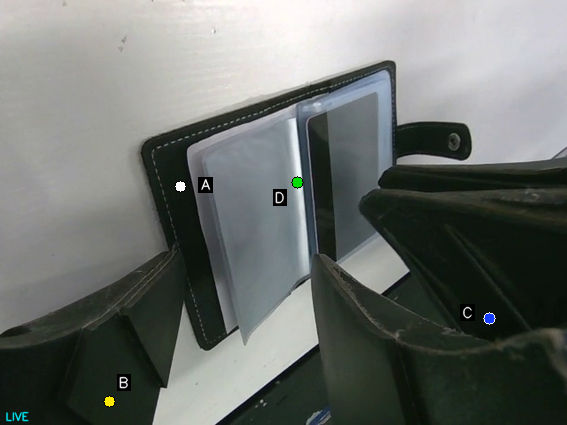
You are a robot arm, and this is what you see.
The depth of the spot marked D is 185 millimetres.
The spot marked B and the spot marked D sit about 129 millimetres from each other.
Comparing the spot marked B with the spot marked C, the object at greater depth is the spot marked C.
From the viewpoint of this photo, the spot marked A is 145 millimetres away.
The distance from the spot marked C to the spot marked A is 135 millimetres.
